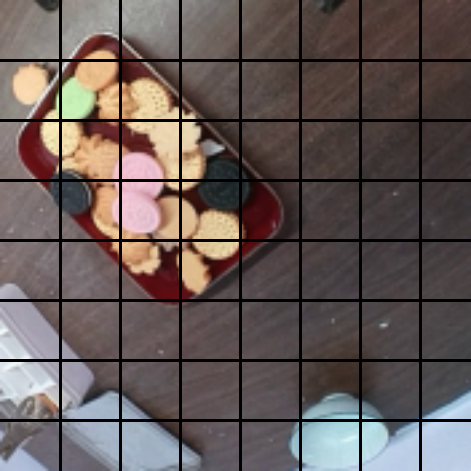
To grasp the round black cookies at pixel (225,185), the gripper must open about 43 mm.
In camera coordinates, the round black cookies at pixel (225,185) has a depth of 329 mm.
